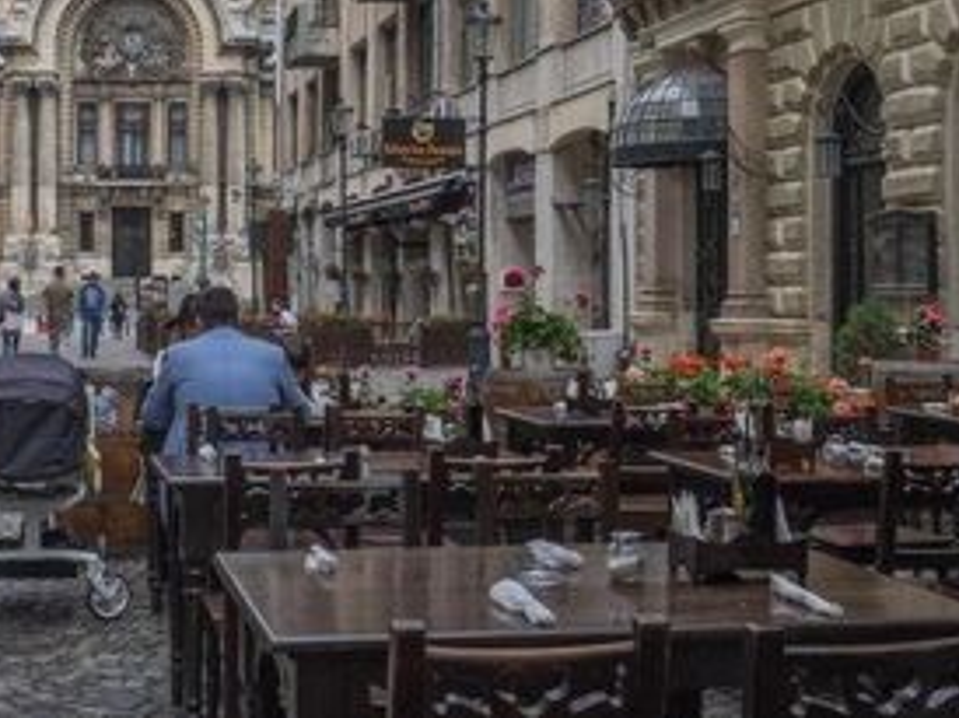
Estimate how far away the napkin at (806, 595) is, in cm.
509.8
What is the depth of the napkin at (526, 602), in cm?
503.1
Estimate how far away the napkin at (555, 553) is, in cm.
574.6
